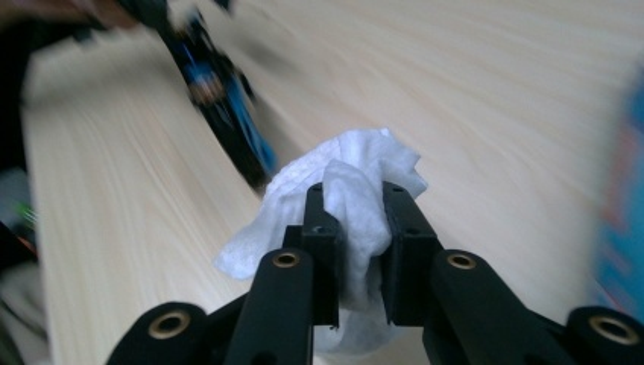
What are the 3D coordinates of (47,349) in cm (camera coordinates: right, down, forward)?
(-21.7, 13.2, 26.1)

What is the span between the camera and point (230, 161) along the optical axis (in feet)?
0.748

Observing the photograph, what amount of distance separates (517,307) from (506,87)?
0.687 feet

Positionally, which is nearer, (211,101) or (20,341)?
(211,101)

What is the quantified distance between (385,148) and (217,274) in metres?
0.124

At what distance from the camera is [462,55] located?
252 mm

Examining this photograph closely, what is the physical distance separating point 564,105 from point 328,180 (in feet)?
0.628

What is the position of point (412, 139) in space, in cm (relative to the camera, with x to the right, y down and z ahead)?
(5.7, -2.7, 20.9)

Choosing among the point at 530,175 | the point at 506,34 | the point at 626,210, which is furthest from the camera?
the point at 506,34

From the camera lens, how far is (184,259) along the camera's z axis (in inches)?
7.30

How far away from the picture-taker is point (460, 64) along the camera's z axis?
9.66 inches

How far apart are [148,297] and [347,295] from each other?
0.140 meters

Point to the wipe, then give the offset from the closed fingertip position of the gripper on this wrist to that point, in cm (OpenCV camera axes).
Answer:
[342,189], offset (-0.4, -0.5, -2.8)

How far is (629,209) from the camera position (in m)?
0.121

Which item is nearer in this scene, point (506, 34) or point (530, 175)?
point (530, 175)

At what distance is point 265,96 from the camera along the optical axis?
26.8 centimetres

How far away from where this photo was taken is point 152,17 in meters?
0.193

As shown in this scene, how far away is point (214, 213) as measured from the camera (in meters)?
0.202
